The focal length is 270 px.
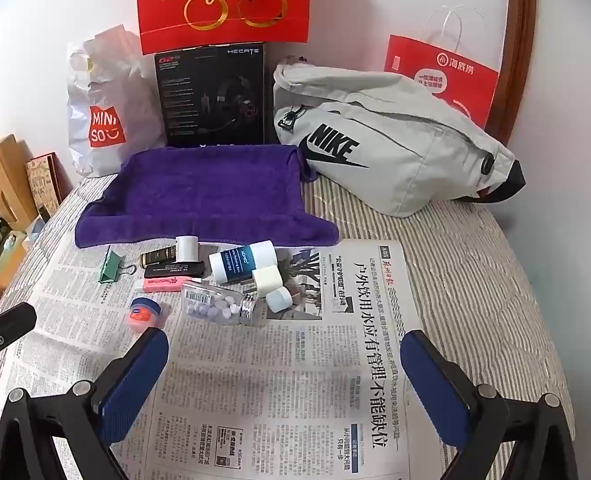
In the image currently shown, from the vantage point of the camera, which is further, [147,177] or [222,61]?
[147,177]

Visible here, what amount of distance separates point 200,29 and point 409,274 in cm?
51.8

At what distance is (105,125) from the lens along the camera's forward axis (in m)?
0.386

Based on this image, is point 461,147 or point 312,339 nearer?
point 312,339

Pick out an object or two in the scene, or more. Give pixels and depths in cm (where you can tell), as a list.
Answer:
- purple towel [199,193]: 42.9 cm
- white-and-blue bottle [241,262]: 29.8 cm
- black tube [175,269]: 30.7 cm
- newspaper [279,417]: 20.5 cm
- clear pill bottle [219,305]
- blue lid [146,304]: 26.1 cm

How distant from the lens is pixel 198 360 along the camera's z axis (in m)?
0.239

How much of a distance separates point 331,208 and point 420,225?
14.9 centimetres

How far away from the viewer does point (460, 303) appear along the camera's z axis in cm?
30.6

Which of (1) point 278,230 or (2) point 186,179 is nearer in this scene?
(1) point 278,230

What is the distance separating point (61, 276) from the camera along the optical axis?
0.293 m

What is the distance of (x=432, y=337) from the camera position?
0.270m

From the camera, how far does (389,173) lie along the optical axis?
1.212ft

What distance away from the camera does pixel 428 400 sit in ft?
0.253

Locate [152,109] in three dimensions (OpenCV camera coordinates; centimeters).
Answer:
(-28.4, -26.7, 45.0)

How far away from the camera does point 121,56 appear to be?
1.096 feet

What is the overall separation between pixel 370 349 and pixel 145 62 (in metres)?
0.639

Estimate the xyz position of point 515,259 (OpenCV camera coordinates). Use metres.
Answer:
(0.396, 0.030, 0.371)

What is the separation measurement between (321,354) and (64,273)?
38.0cm
